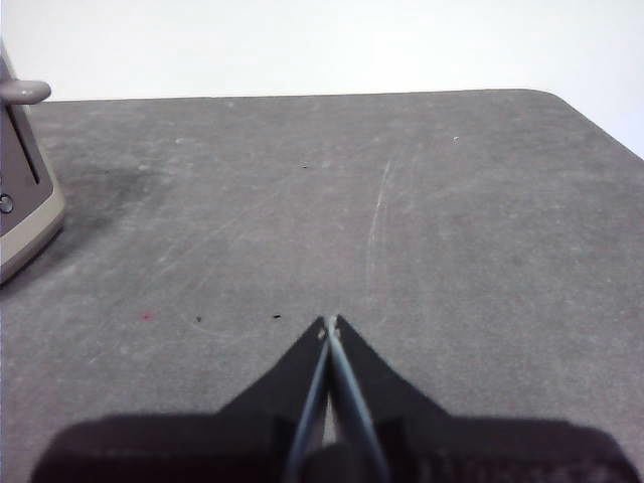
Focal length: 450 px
The gripper's remaining advance to be level with the button at (5, 200) is 8.2 in.
To reach the button at (5, 200), the hand has to go left.
